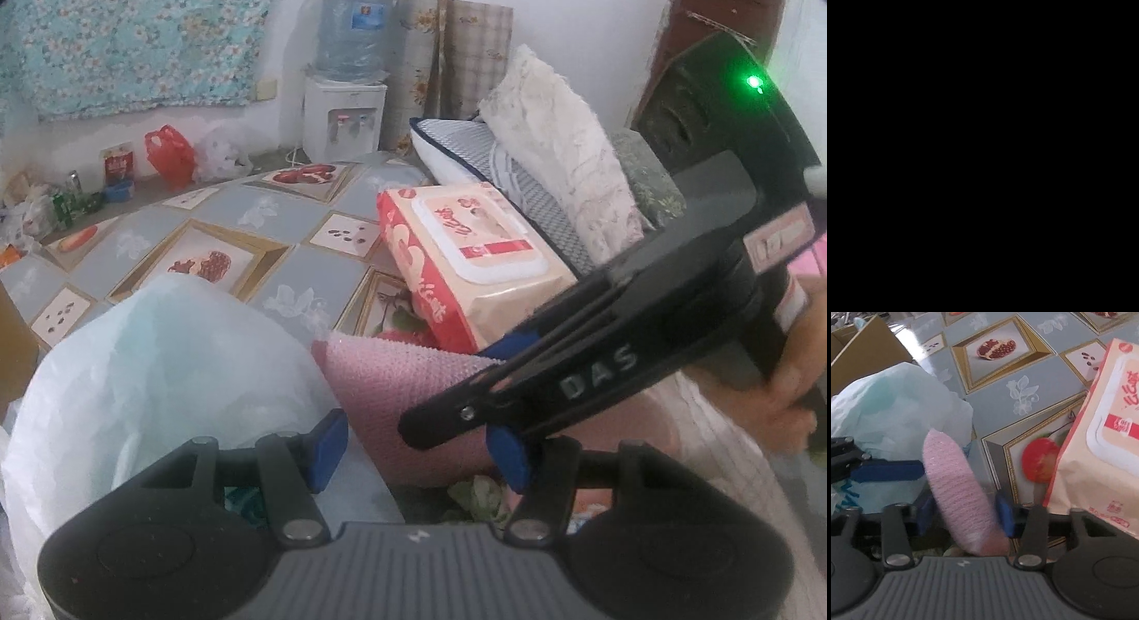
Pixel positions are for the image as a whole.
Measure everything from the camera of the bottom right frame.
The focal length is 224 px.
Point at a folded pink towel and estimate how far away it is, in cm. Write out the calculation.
Location: (958, 487)
Edges: (937, 506), (980, 486)
Size in pixels = √((980 − 937)² + (506 − 486)²) = 47 px
Actual size ≈ 2.7 cm
Depth = focal length × actual size / size in pixels = 224 × 2.7 / 47 = 12.9 cm
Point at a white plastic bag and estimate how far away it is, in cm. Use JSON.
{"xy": [889, 403], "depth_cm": 18.3}
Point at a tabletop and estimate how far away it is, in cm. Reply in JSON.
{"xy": [1023, 379], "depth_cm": 25.7}
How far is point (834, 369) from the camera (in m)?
0.291
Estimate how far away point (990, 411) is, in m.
0.255
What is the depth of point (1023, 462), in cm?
20.6
